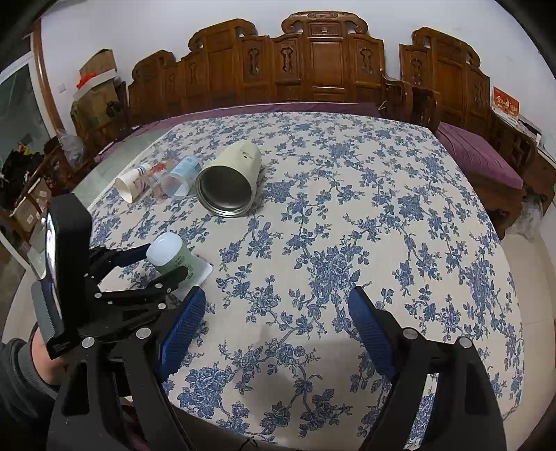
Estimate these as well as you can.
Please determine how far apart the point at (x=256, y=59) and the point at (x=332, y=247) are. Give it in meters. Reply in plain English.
A straight line from the point at (x=256, y=59) to the point at (x=332, y=247) would be 1.396 metres long.
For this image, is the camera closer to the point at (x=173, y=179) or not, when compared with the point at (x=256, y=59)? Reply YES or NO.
YES
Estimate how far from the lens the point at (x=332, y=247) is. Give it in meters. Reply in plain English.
From the lens, the point at (x=332, y=247) is about 0.273 metres away.
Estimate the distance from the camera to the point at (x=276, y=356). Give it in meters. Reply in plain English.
In this image, the depth of the point at (x=276, y=356) is roughly 0.191 metres.
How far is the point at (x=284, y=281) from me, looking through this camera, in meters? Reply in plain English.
Looking through the camera, the point at (x=284, y=281) is about 0.247 metres away.
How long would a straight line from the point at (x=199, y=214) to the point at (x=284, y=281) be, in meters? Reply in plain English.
The distance of the point at (x=199, y=214) from the point at (x=284, y=281) is about 0.190 metres.
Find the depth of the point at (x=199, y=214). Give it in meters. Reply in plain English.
The scene depth at the point at (x=199, y=214) is 0.343 metres.
